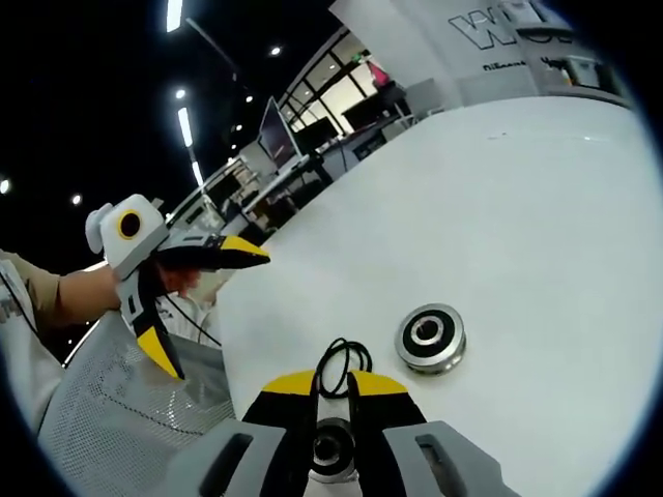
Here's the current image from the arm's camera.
Q: Give me the depth of point x=485, y=371. Give it in centimeters. Round it.
A: about 9 centimetres
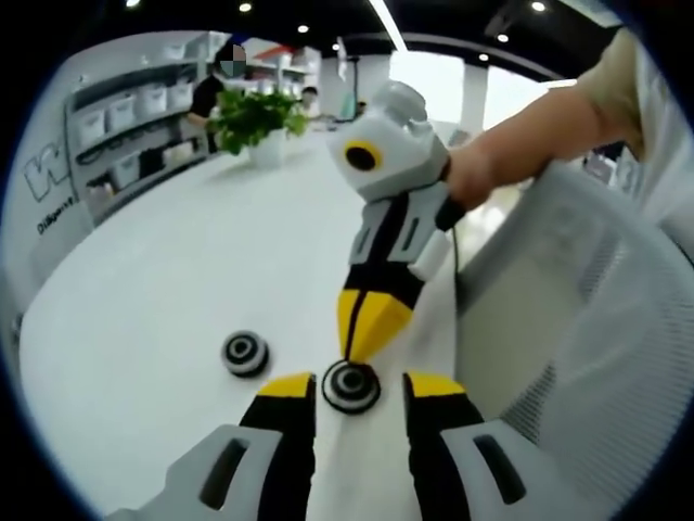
Q: Give me the depth of point x=374, y=244. Give it in centimeters. Round it.
A: about 17 centimetres
